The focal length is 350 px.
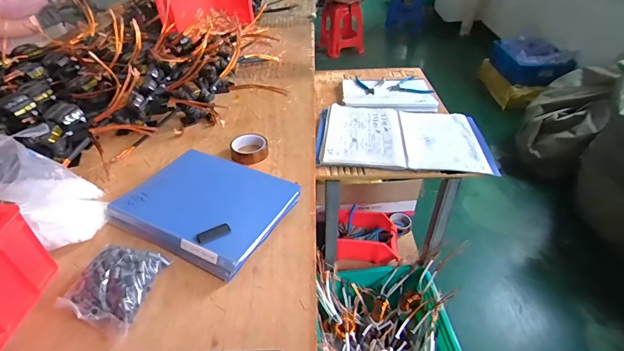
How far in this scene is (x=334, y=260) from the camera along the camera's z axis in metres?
1.180

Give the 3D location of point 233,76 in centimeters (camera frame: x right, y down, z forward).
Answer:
(-27.8, -34.9, 123.3)

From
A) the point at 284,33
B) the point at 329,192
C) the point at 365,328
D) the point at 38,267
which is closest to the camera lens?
the point at 38,267

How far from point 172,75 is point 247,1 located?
0.646 meters

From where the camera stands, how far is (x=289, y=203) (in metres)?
0.700

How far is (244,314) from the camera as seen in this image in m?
0.549

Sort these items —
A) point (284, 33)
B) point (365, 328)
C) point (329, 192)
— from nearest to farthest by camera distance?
1. point (329, 192)
2. point (365, 328)
3. point (284, 33)

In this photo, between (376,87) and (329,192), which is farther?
(376,87)

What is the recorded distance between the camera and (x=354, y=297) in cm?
120.2

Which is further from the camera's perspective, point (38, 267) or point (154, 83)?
point (154, 83)

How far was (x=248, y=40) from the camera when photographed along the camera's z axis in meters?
1.516

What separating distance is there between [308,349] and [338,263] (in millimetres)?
687

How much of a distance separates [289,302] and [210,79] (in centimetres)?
79.9

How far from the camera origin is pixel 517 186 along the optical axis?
6.238ft

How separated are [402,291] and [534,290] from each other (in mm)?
653

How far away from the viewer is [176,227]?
0.639m

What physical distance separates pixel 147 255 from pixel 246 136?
381 mm

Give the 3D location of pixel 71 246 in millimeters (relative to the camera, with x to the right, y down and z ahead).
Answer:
(-442, 131, 642)

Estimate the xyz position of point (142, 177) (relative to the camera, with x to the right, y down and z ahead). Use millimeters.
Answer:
(-399, 5, 821)

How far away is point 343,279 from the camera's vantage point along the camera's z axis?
118.9 centimetres

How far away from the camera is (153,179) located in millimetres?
757

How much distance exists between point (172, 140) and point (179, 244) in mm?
393

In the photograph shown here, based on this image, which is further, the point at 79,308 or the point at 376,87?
the point at 376,87
